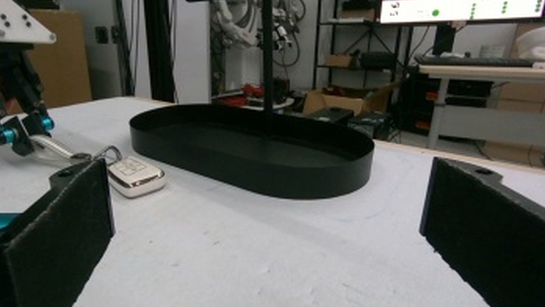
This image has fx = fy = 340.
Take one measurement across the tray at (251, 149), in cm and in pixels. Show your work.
Real size: about 25.5 cm
Edges: (130, 131), (370, 170)
Apparent size = sqrt((370 - 130)^2 + (170 - 131)^2) = 243 px
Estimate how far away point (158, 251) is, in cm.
22.1
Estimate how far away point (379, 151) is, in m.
0.393
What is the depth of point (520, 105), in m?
2.123
